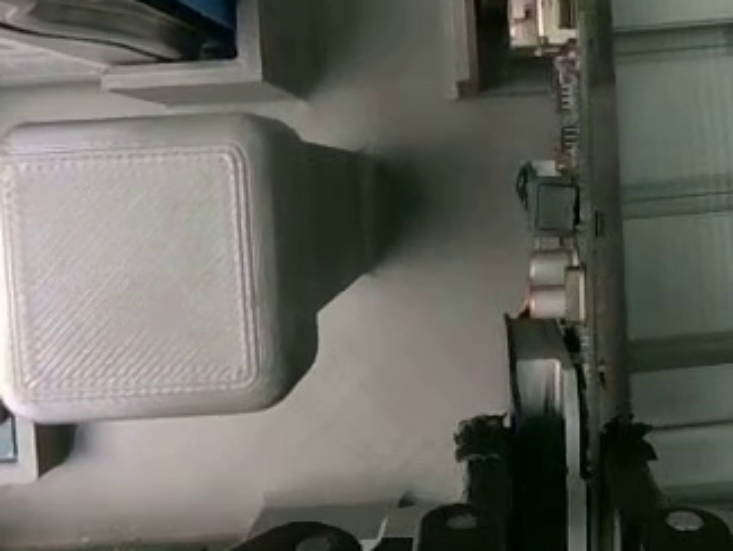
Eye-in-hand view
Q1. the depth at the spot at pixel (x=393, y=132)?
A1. 221 mm

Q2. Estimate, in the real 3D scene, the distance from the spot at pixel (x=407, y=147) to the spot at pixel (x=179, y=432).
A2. 91 mm

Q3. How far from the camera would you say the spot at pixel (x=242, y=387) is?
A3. 87 mm

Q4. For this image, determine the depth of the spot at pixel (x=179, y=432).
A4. 236 mm

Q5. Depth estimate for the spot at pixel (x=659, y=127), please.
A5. 217 mm

